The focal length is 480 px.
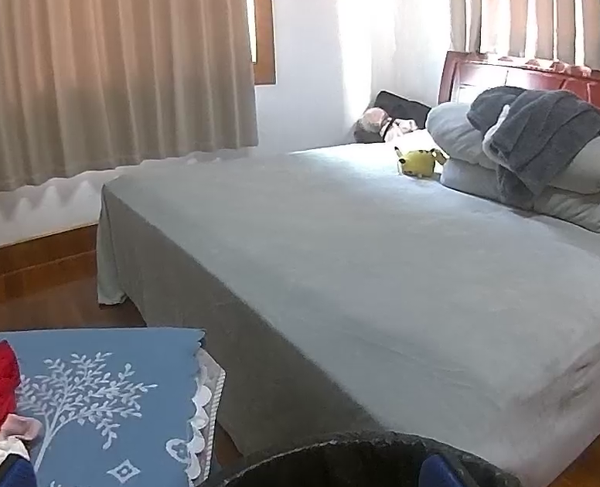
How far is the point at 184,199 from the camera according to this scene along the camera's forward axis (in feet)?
4.797

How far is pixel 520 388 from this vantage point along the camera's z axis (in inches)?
23.92

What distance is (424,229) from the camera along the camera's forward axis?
1.223 m

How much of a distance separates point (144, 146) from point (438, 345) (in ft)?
6.549

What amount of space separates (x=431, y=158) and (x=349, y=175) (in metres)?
0.373

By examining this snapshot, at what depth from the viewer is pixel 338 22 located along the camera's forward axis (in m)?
2.875

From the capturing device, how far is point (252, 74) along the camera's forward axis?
8.282 ft

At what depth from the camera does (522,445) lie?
0.622 meters

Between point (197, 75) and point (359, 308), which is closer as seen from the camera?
point (359, 308)

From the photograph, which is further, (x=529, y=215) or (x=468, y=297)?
(x=529, y=215)

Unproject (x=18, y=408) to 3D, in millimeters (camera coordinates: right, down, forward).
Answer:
(-330, 188, 466)

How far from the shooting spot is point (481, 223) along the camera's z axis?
1.300 meters

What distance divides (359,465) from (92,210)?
225.1cm

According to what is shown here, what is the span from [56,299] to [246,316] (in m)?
1.386

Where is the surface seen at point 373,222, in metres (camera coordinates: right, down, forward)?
(0.195, -0.059, 1.264)

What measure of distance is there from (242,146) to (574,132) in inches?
69.56

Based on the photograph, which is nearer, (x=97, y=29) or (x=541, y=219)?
(x=541, y=219)

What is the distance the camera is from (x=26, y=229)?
2138mm

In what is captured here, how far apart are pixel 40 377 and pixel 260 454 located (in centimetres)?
32.4

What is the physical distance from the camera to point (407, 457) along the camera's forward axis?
0.410m

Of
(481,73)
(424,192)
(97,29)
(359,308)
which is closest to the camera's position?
(359,308)

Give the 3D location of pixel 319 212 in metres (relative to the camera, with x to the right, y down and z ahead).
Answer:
(0.056, -0.086, 1.334)

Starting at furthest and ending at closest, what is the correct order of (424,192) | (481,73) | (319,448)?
(481,73) → (424,192) → (319,448)
